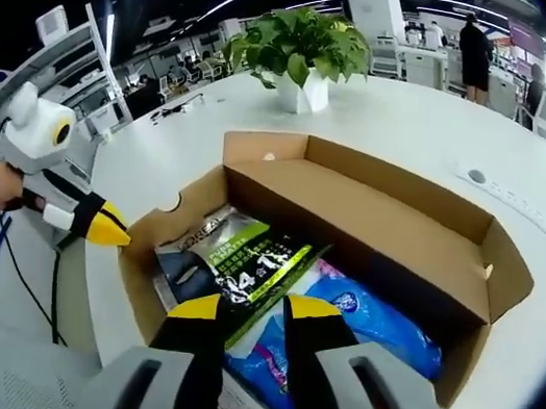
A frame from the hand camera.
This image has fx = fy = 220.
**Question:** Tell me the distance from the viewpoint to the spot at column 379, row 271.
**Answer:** 13.2 cm

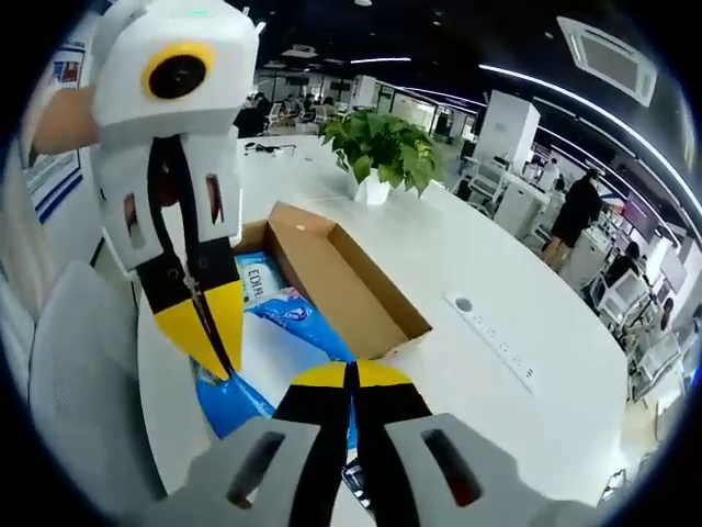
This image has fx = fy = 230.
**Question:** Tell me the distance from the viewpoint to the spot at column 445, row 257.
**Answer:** 56.8 cm

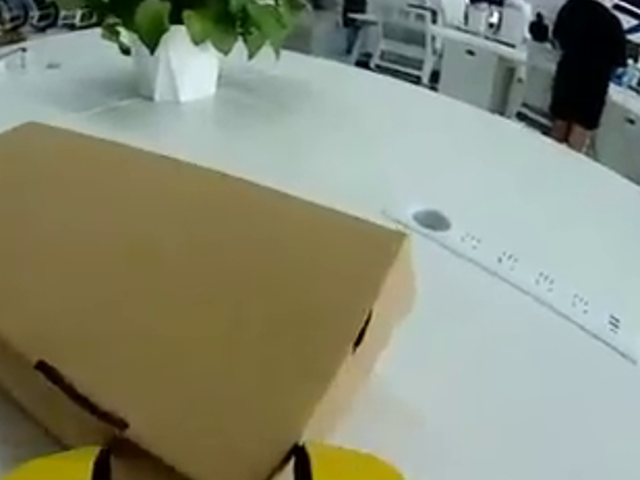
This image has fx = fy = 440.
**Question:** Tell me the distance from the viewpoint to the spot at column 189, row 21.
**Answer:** 50.6 cm

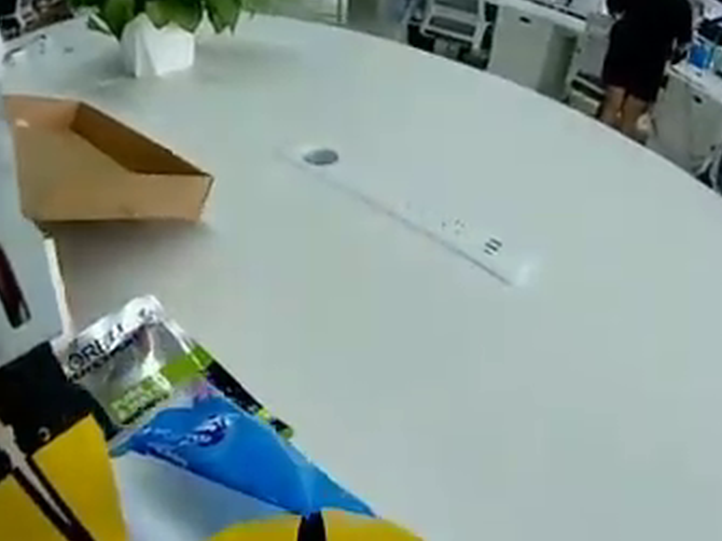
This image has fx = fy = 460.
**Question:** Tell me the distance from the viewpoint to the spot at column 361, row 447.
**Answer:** 24.6 cm

